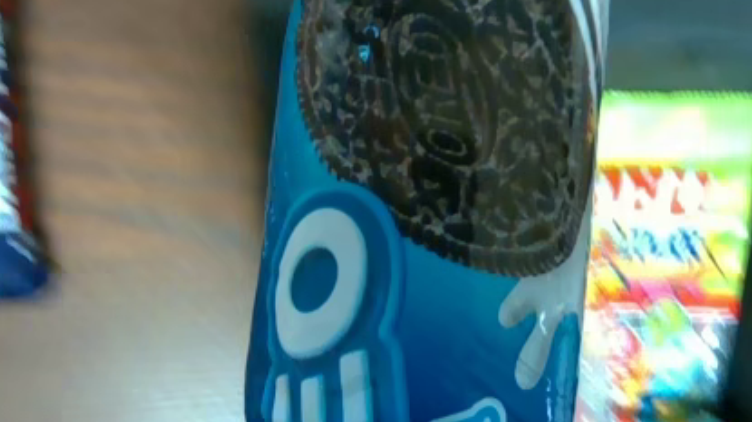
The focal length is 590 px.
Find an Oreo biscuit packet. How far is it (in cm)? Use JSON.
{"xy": [412, 379], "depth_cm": 6.5}
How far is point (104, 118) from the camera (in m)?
0.204
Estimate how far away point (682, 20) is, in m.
0.168
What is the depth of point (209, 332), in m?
0.216
